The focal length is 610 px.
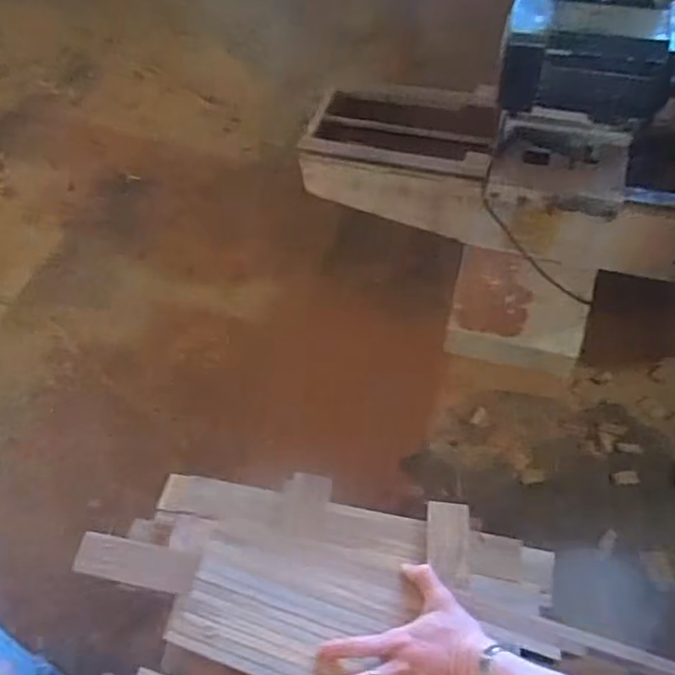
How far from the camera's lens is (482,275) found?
4.678ft

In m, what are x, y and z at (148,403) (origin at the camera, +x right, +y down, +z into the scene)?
(-0.496, 0.173, 1.600)

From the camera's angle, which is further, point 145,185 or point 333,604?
point 145,185

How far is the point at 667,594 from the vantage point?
118.5cm

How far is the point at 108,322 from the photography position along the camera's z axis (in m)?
1.697

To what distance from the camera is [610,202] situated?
47.34 inches

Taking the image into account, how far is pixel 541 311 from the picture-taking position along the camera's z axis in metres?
1.427

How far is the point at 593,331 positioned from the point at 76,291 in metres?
1.361

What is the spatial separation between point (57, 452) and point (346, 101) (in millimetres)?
1090

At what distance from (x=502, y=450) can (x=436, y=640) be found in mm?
865

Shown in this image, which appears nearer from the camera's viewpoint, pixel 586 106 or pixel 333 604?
pixel 333 604

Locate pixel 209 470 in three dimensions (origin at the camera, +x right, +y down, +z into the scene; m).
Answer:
(-0.329, 0.341, 1.572)

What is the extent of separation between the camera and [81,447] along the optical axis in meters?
1.491

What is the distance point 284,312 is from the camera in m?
1.752

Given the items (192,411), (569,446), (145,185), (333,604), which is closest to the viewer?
(333,604)

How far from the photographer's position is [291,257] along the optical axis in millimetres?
1762

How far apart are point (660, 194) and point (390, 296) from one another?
756mm

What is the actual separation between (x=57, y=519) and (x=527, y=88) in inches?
49.46

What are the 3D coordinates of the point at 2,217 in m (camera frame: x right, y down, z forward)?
(-1.019, -0.367, 1.835)

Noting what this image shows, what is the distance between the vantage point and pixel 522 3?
1033 mm

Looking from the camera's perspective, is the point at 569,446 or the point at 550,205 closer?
the point at 550,205

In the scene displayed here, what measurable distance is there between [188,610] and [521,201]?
3.198 ft

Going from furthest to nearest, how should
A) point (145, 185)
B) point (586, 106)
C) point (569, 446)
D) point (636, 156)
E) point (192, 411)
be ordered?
point (145, 185)
point (192, 411)
point (569, 446)
point (636, 156)
point (586, 106)
